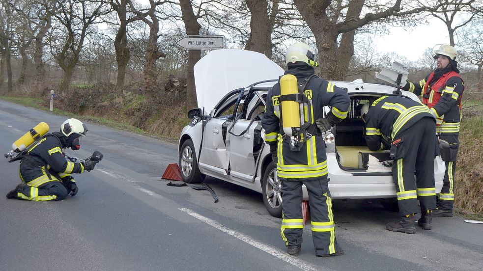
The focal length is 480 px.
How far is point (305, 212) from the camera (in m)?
5.797
